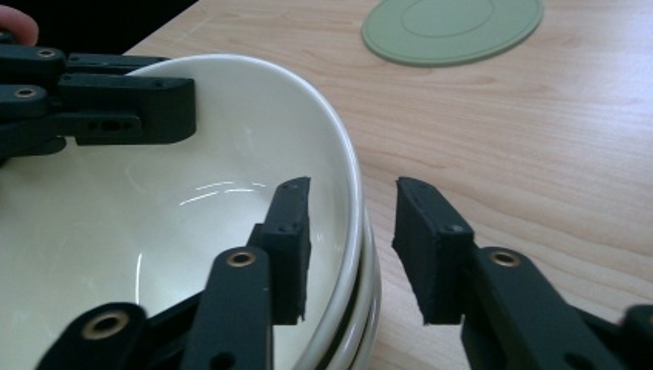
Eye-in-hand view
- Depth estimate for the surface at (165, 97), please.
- 9.7 cm
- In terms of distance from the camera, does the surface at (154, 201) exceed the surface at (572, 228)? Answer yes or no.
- no
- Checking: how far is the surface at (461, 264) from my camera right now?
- 7.7 cm
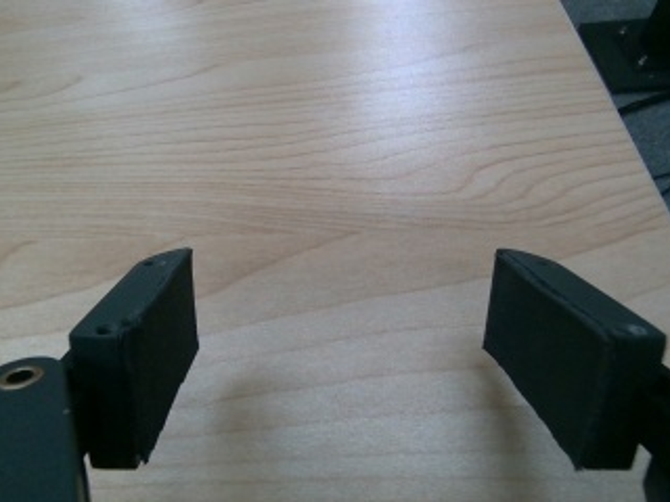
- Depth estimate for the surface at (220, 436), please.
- 10.7 cm
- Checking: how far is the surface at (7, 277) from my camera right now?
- 13.9 cm
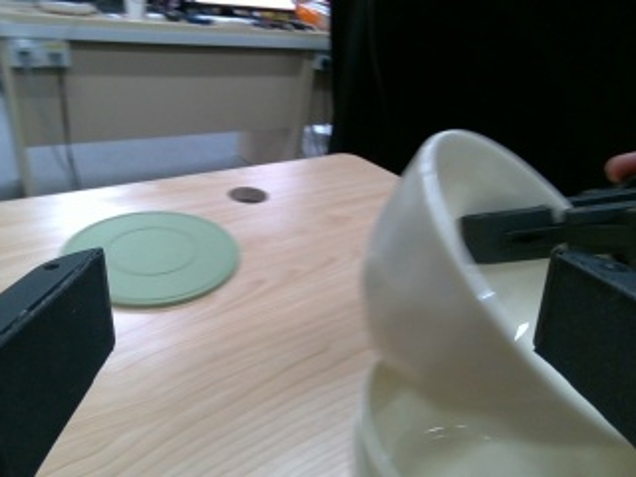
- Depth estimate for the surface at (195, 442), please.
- 24.2 cm
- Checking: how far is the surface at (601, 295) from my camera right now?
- 8.0 cm
